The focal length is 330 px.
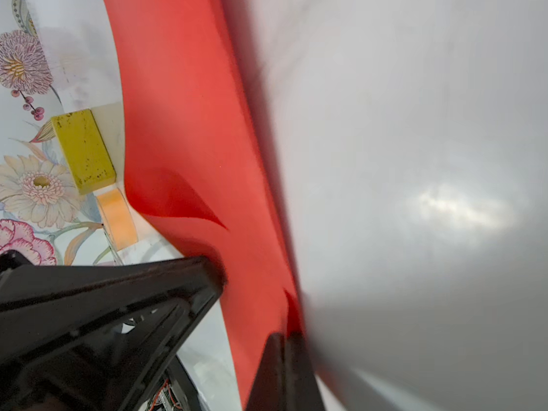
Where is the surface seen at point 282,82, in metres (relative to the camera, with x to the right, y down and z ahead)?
(0.002, -0.023, 0.062)

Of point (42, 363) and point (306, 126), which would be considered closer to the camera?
point (306, 126)

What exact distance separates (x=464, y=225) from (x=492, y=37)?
23 millimetres

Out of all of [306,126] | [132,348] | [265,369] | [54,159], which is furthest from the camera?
[54,159]

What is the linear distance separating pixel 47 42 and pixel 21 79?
179 millimetres

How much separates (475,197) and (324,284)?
4.4 cm

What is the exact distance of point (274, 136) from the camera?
0.235 ft

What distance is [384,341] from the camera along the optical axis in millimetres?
69

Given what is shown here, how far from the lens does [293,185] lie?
0.074 meters

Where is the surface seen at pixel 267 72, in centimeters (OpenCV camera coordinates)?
(-0.1, -2.5, 6.4)

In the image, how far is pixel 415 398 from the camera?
68 mm

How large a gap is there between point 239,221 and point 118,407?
8.7 centimetres

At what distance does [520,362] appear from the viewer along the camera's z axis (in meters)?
0.046

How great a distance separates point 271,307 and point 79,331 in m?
0.066

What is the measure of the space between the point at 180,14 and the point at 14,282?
0.382 feet

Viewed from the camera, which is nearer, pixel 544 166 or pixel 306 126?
pixel 544 166

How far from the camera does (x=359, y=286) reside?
0.225 ft

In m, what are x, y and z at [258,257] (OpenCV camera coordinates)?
(-0.005, 0.014, 0.100)

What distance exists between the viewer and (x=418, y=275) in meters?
0.055

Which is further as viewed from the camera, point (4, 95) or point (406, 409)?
point (4, 95)

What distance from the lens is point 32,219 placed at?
57.4 centimetres

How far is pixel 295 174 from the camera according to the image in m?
0.071

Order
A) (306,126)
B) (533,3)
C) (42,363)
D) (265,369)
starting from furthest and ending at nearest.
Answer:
(42,363)
(265,369)
(306,126)
(533,3)
